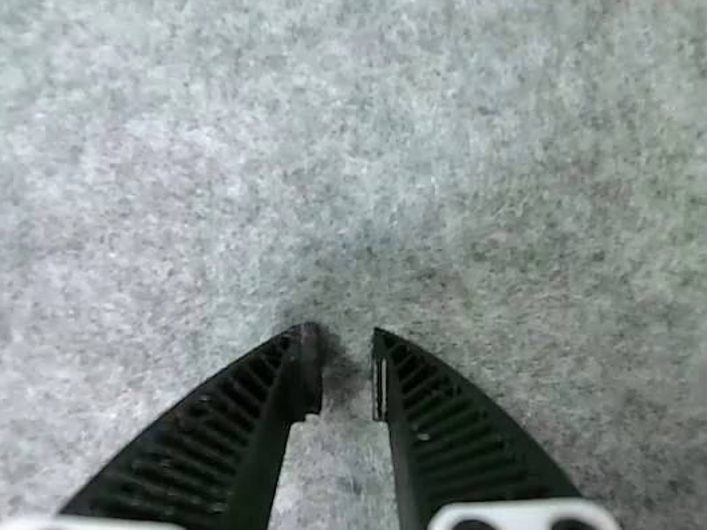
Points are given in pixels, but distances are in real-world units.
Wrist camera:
[request] distance from point [234, 75] to point [455, 398]?
[reply] 2.7 inches.
[request] Point [346, 359] is how far from the camera?
[reply] 4.8 inches.
[request] Depth to point [51, 319], please.
[reply] 4.8 inches.
[request] Out of point [581, 471] and point [455, 398], which is closer in?
[reply] Point [455, 398].
[request] What is the distance between the camera and point [234, 220]?
[reply] 4.6 inches.
[request] Checking: how far is point [47, 450] from my camera right now?
[reply] 5.0 inches.
